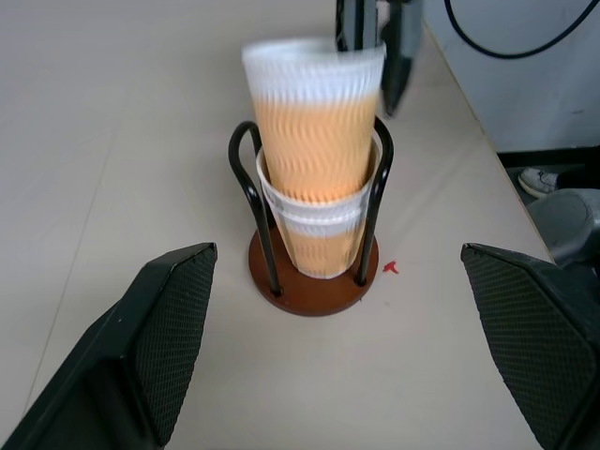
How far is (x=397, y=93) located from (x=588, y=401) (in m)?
0.174

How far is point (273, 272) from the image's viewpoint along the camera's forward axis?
237 millimetres

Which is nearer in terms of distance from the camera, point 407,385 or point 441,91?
point 407,385

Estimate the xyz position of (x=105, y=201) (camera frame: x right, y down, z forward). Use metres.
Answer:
(-0.181, -0.024, 0.341)

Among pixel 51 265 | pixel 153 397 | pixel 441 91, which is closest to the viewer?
pixel 153 397

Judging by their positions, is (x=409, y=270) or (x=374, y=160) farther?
(x=409, y=270)

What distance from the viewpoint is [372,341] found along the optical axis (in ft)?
0.853

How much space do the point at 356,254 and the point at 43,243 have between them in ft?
0.884

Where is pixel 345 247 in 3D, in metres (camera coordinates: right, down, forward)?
(0.029, 0.013, 0.233)

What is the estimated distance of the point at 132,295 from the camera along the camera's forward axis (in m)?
0.070

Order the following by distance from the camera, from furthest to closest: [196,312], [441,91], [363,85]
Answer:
[441,91], [363,85], [196,312]

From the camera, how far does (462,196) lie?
32.7 centimetres

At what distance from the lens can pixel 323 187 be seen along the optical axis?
190 millimetres

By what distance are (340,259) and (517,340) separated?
166mm

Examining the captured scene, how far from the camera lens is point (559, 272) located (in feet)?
0.245

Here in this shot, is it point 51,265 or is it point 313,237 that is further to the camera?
point 51,265

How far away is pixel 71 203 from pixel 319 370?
271 mm

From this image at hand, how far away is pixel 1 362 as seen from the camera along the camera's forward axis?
263mm

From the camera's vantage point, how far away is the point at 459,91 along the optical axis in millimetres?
407

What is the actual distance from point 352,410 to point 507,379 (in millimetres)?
175

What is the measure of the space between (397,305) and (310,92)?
0.180 meters

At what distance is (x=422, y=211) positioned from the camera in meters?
0.319

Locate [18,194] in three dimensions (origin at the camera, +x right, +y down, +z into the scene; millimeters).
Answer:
(-271, -31, 351)
